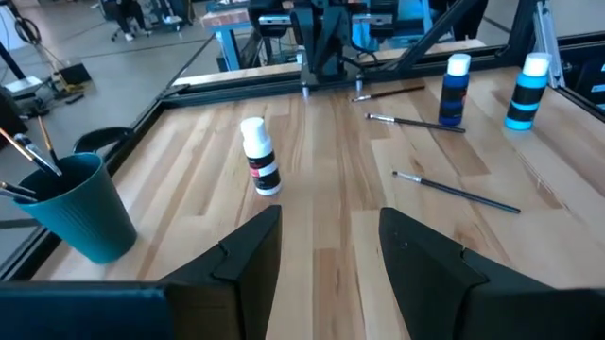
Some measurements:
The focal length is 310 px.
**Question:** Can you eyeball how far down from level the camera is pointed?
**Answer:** 38°.

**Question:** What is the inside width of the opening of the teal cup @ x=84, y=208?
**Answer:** 7.0 centimeters.

